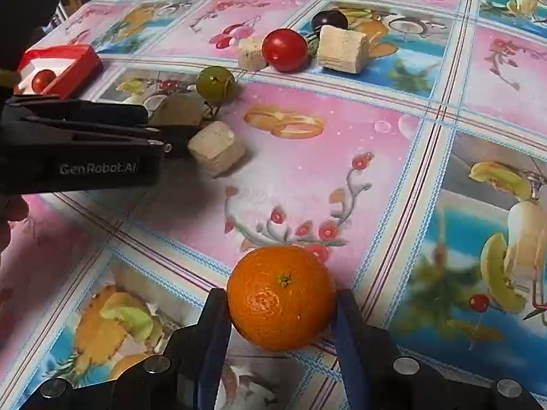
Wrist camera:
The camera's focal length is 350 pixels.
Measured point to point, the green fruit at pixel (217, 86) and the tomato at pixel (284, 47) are five centimetres apart.
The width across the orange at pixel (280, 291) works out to three centimetres.
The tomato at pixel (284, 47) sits twenty-two centimetres from the camera.
